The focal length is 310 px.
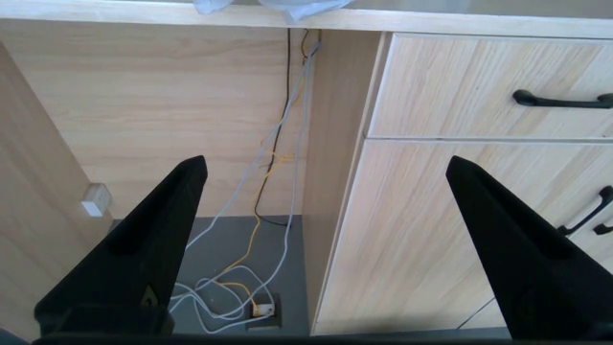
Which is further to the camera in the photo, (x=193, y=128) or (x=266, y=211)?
(x=266, y=211)

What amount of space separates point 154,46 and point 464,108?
75.1cm

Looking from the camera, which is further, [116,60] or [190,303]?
[190,303]

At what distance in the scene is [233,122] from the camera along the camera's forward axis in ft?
3.17

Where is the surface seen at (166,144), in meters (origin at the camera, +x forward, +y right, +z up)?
(1.018, -0.451, 0.127)

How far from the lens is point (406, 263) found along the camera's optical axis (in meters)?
0.62

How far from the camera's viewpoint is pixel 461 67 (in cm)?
33.4

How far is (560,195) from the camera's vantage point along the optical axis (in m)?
0.49

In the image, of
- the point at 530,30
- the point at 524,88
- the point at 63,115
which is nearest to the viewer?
the point at 530,30

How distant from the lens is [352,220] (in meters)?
0.52

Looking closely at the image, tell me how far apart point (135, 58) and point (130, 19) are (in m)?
0.64

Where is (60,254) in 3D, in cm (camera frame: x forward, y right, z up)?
(98.8, -75.8, -21.1)

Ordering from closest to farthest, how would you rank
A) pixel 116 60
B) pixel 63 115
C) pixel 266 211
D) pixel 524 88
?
pixel 524 88, pixel 116 60, pixel 63 115, pixel 266 211

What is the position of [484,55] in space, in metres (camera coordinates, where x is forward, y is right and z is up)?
(0.325, 0.176, 0.131)

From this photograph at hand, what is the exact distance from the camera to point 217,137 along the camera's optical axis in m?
1.01

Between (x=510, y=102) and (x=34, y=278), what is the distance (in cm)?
117.6

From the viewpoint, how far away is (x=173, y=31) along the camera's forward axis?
0.78m

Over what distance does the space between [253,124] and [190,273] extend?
58.3 cm

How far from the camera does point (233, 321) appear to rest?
1057 millimetres

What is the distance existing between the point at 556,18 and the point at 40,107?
44.68 inches

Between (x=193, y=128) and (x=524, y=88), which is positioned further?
(x=193, y=128)

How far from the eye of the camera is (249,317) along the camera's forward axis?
1.06 metres

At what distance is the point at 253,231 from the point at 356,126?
92.1cm
